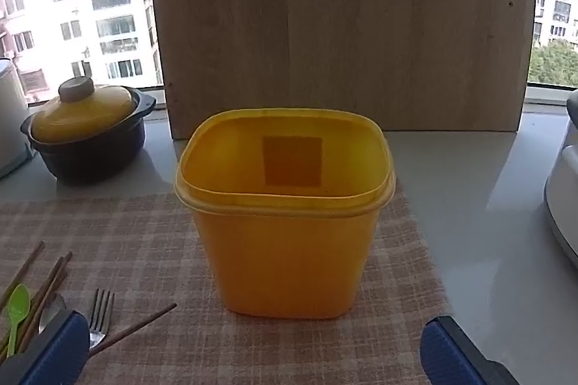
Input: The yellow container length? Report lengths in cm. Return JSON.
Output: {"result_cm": 17.1}
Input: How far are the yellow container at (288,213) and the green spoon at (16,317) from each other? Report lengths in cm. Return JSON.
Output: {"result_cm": 28.0}
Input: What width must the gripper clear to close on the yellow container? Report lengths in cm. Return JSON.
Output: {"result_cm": 11.6}
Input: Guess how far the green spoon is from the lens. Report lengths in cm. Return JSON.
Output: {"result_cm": 31.9}
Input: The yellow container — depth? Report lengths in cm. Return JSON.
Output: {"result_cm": 23.0}
